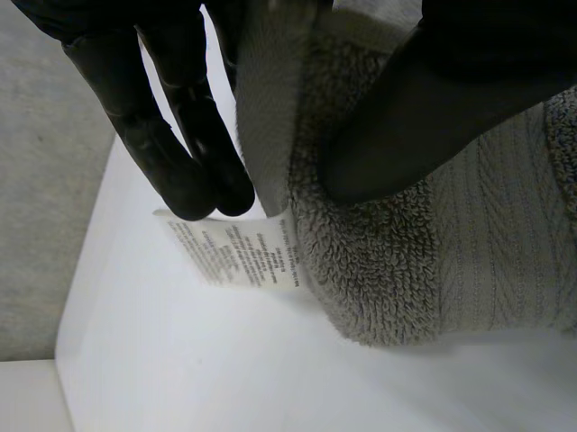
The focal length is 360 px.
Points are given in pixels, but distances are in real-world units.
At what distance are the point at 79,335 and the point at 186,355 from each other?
32.1 centimetres

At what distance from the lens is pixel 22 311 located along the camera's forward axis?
56.7cm

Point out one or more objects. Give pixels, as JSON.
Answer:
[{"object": "white care label", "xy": [236, 255]}]

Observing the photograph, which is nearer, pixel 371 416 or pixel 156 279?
pixel 371 416

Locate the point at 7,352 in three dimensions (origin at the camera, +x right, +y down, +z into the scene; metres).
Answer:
(-0.452, 0.215, 0.563)

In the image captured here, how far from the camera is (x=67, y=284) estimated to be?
0.599 meters

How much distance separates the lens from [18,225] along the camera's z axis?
21.29 inches

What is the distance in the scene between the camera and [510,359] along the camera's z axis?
0.421 ft

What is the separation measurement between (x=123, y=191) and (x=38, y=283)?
245 millimetres

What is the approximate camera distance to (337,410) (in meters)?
0.173

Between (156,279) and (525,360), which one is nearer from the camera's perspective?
(525,360)

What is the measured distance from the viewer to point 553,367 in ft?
0.393

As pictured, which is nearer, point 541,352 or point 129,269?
point 541,352

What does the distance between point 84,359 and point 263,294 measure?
374 mm

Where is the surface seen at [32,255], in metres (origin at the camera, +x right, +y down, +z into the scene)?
(-0.410, 0.058, 0.560)

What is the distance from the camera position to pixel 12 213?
53.3 cm

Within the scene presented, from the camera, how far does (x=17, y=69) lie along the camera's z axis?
1.651 ft

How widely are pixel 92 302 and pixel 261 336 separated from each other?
37.1cm
